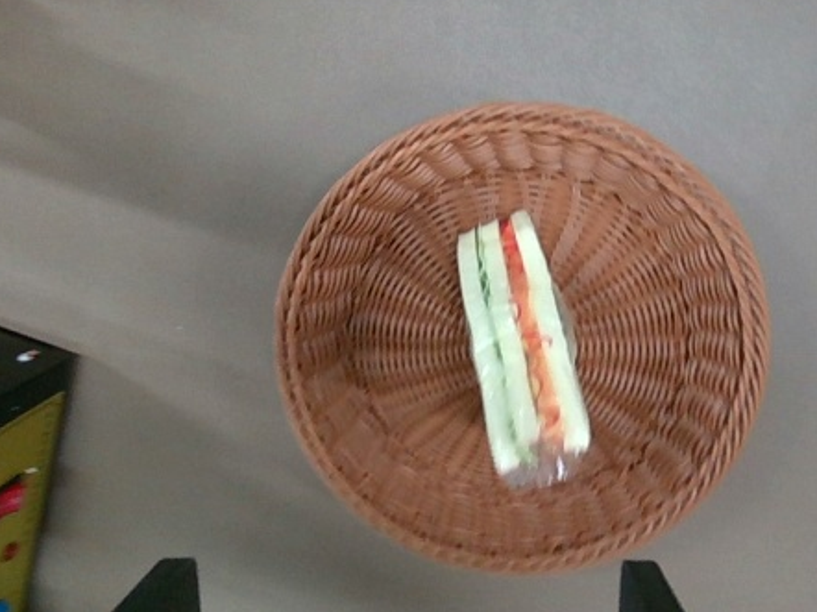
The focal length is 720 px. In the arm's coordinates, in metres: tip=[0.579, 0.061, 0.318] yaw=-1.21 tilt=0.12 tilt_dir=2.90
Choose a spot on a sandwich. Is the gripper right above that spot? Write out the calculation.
Sandwich: pixel (520, 350)
Going straight down, the gripper lands at: (474, 317)
Offset right in the picture ≈ 0.025 m
Offset up in the picture ≈ -0.013 m
Picture right, in the arm's axes = (cos(yaw), sin(yaw)) = (cos(-1.21), sin(-1.21)) = (0.353, -0.936)
Picture up, in the arm's axes = (-sin(yaw), cos(yaw)) = (0.936, 0.353)
Move = offset right × picture right + offset up × picture up = 0.025 × (0.353, -0.936) + (-0.013) × (0.936, 0.353) = (-0.003, -0.028) m
Target = tip + move = (0.579, 0.061) + (-0.003, -0.028) = (0.576, 0.033) m
Distance to move = √((-0.003)² + (-0.028)²) = 0.028 m
Lined up (within 0.02 m)? 0.028 ≥ 0.02, so no
